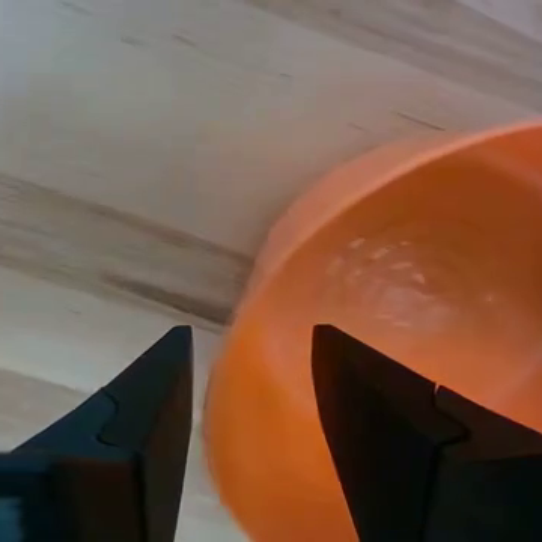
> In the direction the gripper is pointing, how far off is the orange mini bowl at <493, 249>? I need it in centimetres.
2.9
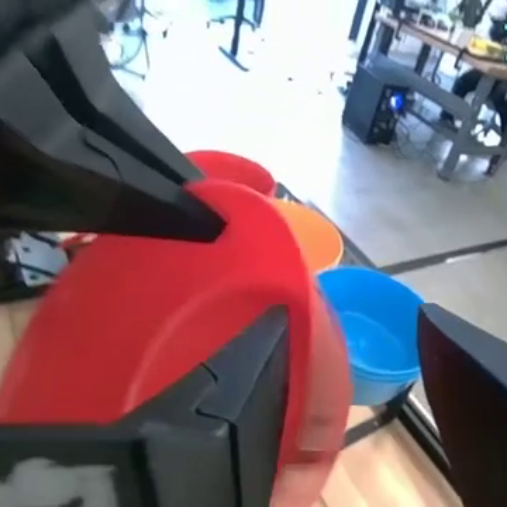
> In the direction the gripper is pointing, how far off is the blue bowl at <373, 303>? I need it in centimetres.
28.5
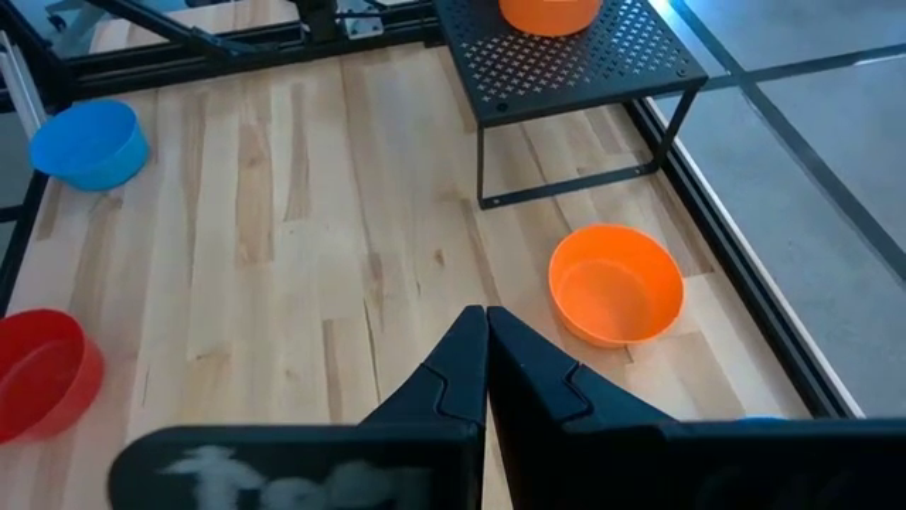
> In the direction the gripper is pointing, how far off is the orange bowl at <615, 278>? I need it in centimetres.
32.5
